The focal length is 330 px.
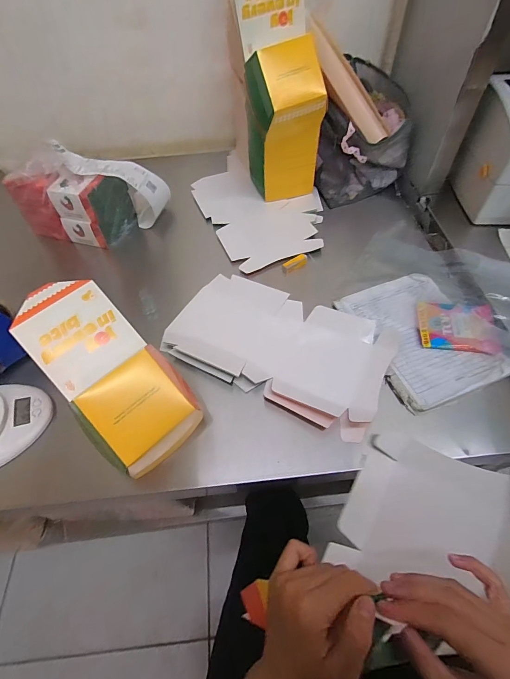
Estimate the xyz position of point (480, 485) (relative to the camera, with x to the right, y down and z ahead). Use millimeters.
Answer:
(234, 152, 346)

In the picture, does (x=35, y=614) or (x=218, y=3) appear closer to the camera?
(x=218, y=3)

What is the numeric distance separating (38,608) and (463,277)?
1.407 metres

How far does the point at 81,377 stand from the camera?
1.281 feet

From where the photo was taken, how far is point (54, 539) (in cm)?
92.6

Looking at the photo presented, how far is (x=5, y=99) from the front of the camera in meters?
0.740

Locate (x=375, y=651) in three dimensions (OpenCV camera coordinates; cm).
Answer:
(8.6, 22.2, 23.8)

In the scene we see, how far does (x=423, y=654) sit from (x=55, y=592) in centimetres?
119.7

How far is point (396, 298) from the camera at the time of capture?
0.535 m

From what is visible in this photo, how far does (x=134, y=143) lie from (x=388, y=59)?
0.598 meters

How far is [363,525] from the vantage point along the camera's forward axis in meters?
0.382

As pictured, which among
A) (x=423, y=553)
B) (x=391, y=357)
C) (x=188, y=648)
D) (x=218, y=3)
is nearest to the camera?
(x=423, y=553)

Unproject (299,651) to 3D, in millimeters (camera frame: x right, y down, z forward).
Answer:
(30, 215, 229)

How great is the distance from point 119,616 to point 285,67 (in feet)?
4.597

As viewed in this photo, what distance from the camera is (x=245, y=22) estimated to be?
51.7 cm

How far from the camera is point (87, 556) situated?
1.046m

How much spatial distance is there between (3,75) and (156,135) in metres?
0.319

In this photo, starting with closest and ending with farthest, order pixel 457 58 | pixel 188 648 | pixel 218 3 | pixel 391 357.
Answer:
pixel 391 357, pixel 457 58, pixel 218 3, pixel 188 648

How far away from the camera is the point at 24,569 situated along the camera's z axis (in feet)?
3.352

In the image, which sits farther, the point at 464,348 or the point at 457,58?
the point at 457,58

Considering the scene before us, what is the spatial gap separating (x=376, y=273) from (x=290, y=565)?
47.5 cm

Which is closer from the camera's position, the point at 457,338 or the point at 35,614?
the point at 457,338

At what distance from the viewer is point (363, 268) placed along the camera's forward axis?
0.590 meters
